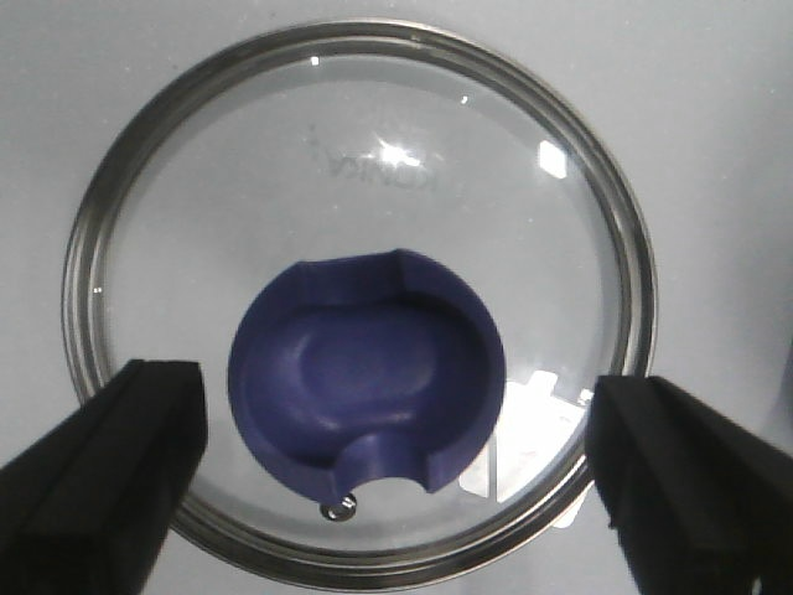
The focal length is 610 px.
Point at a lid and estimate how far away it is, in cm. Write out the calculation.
Position in the image: (326, 141)
Opposite edges: (192, 71), (535, 534)
Span in the image = sqrt((535 - 192)^2 + (534 - 71)^2) = 576 px
Real span: about 17.9 cm
Distance from the camera = focal length * real span / span in the image = 610 * 17.9 / 576 = 19.0 cm
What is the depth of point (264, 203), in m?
0.186
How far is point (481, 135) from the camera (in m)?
0.186
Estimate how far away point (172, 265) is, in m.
0.188
